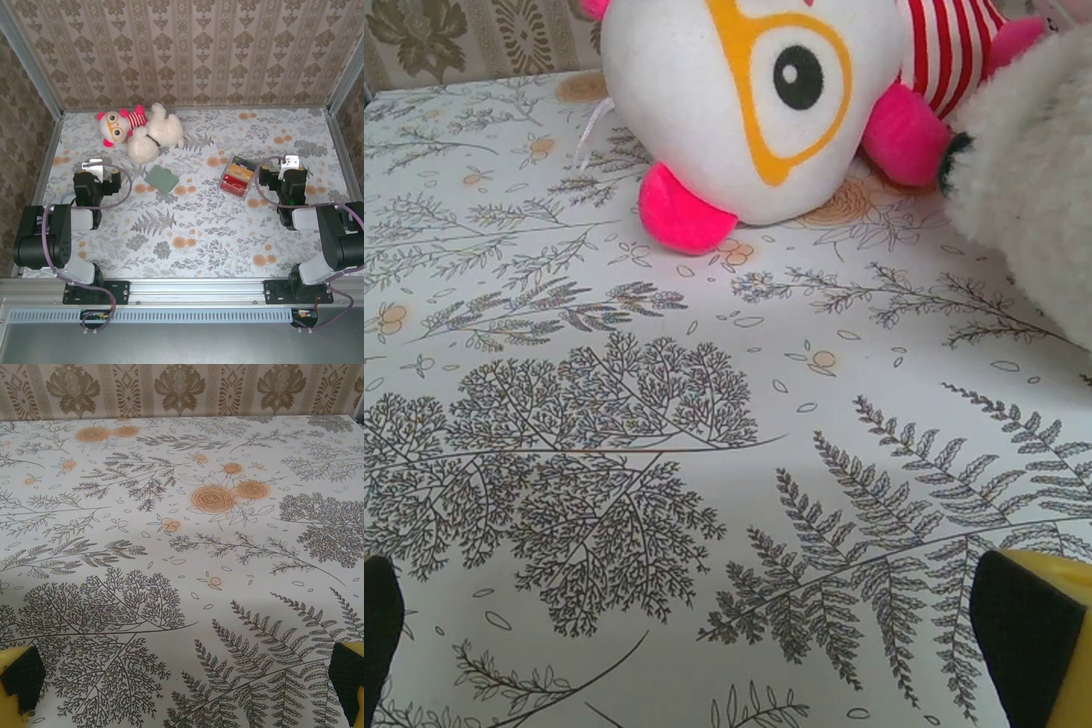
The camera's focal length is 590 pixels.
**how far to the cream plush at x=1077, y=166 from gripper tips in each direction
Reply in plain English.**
Should be 9 cm to the right, 5 cm up and 7 cm forward.

